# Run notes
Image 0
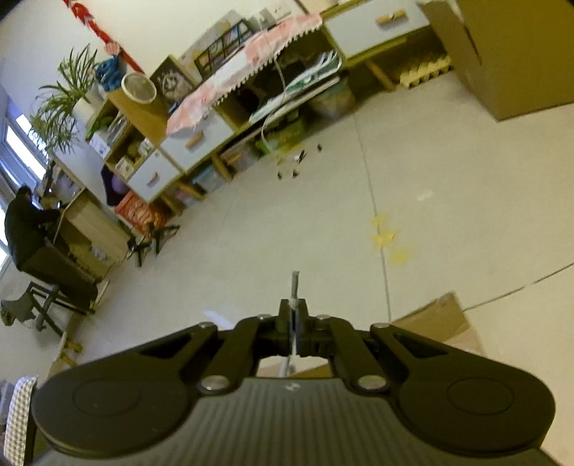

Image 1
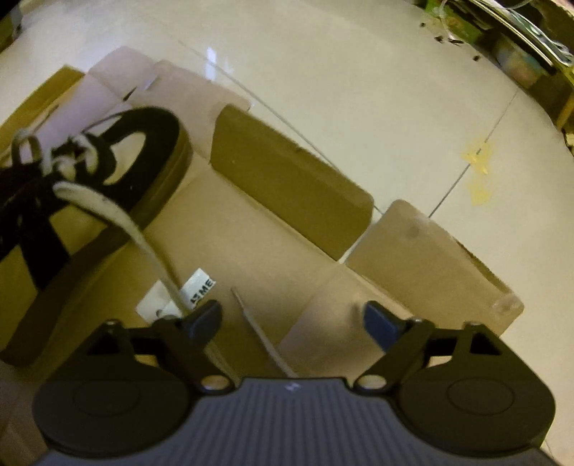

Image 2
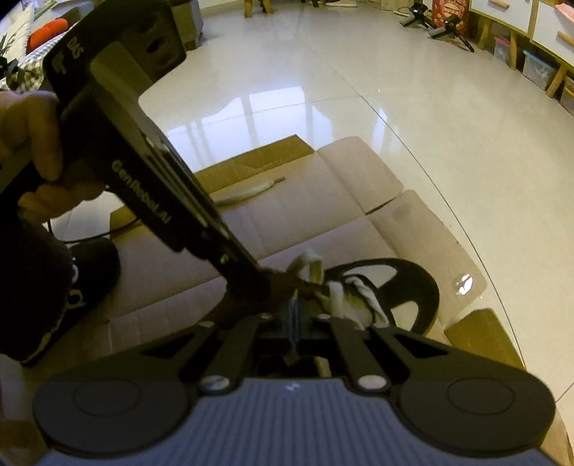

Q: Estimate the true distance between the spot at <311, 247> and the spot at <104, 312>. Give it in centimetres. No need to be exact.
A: 26 centimetres
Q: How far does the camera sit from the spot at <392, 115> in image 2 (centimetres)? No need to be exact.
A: 43 centimetres
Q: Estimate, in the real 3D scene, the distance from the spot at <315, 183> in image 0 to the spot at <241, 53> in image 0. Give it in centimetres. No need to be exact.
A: 66 centimetres
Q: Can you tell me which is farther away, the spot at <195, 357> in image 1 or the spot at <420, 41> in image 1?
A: The spot at <420, 41> in image 1
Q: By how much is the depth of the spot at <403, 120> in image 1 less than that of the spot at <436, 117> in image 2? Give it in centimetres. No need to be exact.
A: 11 centimetres
